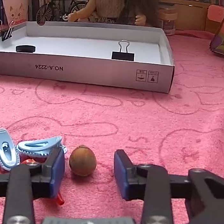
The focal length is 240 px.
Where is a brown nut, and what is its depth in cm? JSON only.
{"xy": [82, 160], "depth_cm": 15.8}
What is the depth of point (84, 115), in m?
0.237
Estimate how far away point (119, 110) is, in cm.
24.4
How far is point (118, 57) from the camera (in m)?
0.342
